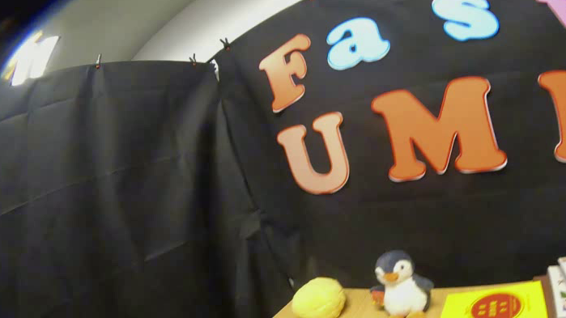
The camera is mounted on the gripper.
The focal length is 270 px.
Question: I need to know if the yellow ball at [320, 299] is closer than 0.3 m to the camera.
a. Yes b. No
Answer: b

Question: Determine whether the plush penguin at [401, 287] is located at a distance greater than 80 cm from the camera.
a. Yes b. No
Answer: b

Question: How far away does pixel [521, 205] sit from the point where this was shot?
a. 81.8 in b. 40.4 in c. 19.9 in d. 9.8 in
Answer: c

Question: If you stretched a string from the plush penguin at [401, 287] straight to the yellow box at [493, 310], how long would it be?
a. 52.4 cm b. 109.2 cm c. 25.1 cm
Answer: c

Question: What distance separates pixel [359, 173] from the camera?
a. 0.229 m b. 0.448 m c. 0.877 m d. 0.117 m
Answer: c

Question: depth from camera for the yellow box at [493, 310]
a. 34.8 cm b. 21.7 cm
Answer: a

